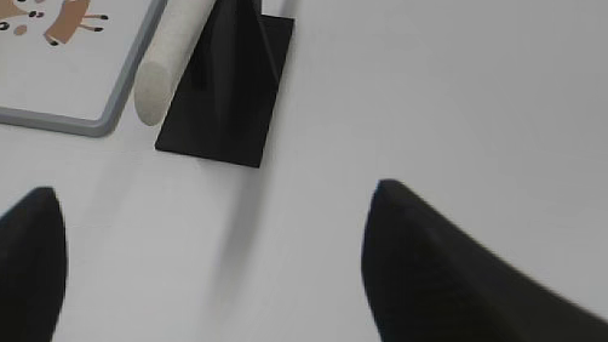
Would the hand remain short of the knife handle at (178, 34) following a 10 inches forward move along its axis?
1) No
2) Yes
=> 1)
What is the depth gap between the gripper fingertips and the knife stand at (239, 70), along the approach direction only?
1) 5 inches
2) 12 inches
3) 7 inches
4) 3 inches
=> 2)
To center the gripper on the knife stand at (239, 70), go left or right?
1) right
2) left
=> 1)
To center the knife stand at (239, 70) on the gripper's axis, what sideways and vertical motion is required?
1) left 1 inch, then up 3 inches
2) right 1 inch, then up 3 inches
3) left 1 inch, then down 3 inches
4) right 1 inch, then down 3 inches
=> 4)
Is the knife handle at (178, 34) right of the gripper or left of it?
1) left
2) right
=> 1)
